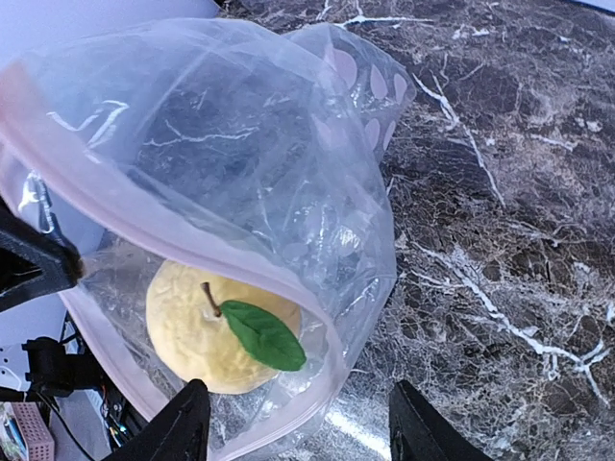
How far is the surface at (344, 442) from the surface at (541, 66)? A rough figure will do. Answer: The surface at (541, 66) lies at a distance from the surface at (344, 442) of about 41 cm.
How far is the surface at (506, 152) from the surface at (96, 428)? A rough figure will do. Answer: The surface at (96, 428) lies at a distance from the surface at (506, 152) of about 74 cm.
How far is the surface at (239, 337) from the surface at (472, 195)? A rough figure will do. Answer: The surface at (472, 195) lies at a distance from the surface at (239, 337) of about 23 cm.
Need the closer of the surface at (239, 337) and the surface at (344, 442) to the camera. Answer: Of the surface at (344, 442) and the surface at (239, 337), the one nearer the lens is the surface at (239, 337).
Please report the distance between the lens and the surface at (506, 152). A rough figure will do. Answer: Relative to the camera, the surface at (506, 152) sits at a depth of 25 cm.
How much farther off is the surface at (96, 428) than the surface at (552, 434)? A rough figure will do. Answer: With the surface at (552, 434) set to zero depth, the surface at (96, 428) sits at 28 cm.
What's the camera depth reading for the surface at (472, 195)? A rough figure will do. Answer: Seen from the camera, the surface at (472, 195) lies at a depth of 26 cm.
